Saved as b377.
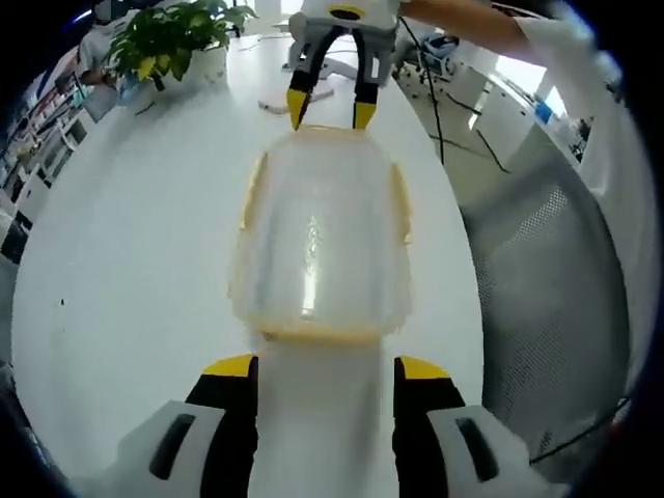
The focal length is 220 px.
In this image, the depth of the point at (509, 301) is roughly 20 centimeters.
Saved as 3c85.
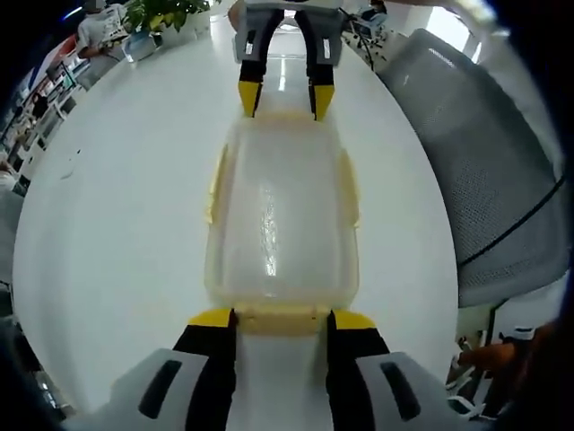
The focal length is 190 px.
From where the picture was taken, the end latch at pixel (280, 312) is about 11 centimeters away.
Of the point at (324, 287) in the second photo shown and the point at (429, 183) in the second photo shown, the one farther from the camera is the point at (429, 183) in the second photo shown.
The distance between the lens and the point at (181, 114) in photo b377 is 32 centimeters.
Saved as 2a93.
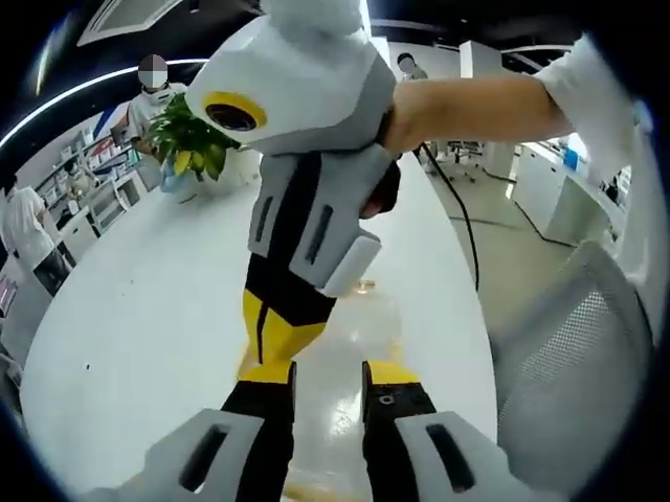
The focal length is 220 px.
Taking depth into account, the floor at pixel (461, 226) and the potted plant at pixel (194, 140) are 205 centimeters apart.
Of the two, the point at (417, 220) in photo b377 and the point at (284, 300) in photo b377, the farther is the point at (417, 220) in photo b377.
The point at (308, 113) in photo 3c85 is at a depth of 19 centimeters.
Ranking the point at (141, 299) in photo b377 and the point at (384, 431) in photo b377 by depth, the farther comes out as the point at (141, 299) in photo b377.
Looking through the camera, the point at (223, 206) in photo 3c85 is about 15 centimeters away.
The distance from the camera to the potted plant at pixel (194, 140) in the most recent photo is 40 centimeters.
